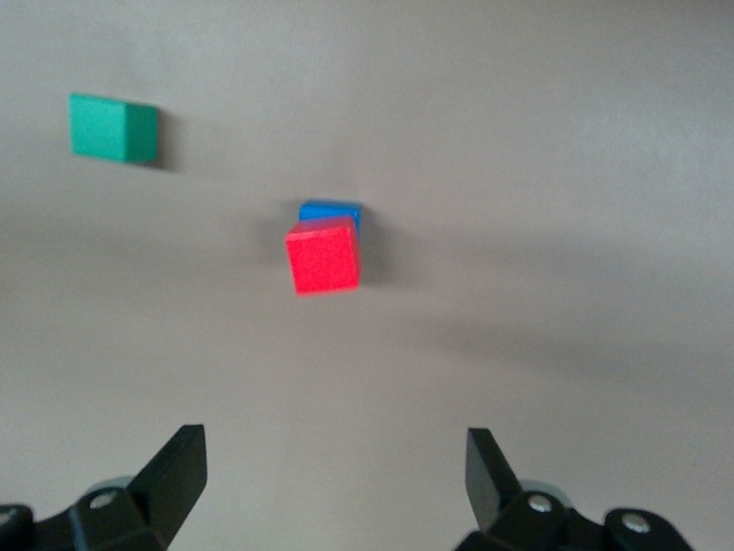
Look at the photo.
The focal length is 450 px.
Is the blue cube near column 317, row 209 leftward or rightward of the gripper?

Left.

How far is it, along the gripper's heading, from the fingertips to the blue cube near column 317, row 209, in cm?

~23cm.

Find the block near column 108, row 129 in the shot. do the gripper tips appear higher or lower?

Lower.

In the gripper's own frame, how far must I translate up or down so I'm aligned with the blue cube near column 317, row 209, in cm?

Up: 9cm.

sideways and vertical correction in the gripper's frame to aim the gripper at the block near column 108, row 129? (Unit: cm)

Left: 20cm, up: 16cm.

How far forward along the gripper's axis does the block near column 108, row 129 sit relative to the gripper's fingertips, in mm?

~223mm.

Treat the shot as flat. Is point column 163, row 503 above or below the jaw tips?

Below.

